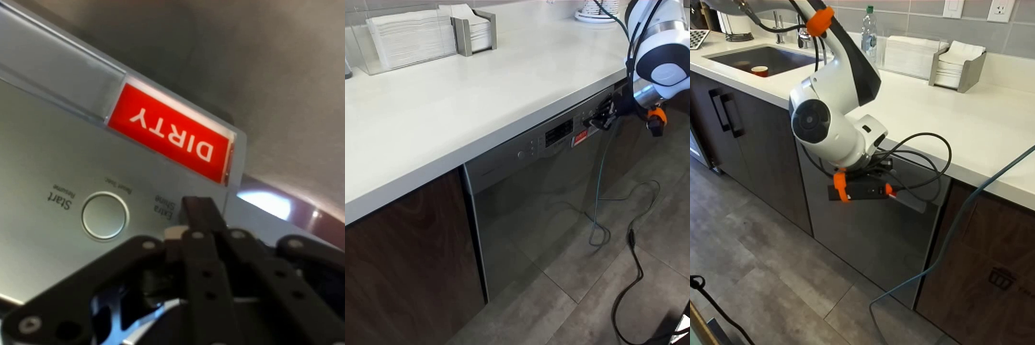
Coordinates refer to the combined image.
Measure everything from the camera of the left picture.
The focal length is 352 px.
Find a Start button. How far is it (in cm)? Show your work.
Pixel: (104, 216)
Opposite edges: (88, 232), (120, 200)
Size in the image = √((120 − 88)² + (232 − 200)²) = 45 px
Actual size ≈ 2.2 cm
Distance from the camera = focal length × actual size ÷ size in the image = 352 × 2.2 ÷ 45 = 17.2 cm
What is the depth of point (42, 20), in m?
0.20
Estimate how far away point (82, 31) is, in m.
0.24
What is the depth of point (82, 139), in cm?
17.5
